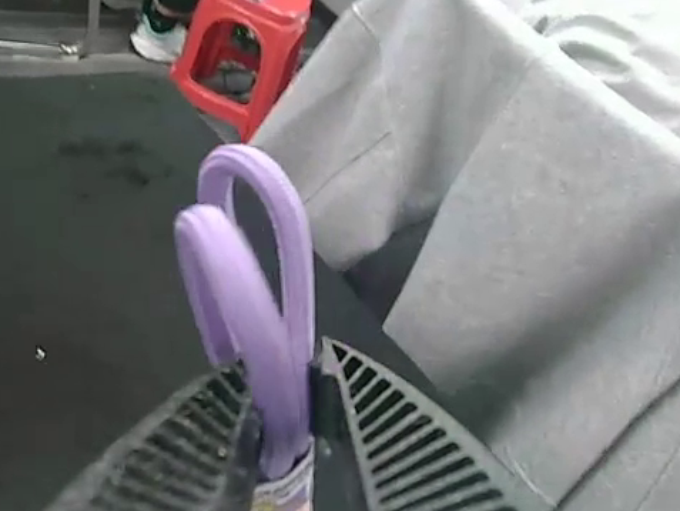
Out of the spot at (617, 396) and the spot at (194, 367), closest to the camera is the spot at (194, 367).
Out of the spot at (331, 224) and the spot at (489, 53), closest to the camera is the spot at (489, 53).
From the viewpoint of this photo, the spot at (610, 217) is 53.8 centimeters away.
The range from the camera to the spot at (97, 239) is 51.9 centimeters.
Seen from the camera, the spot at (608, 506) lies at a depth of 59.6 centimeters.
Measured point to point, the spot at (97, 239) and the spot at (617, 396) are 45.9 centimeters apart.
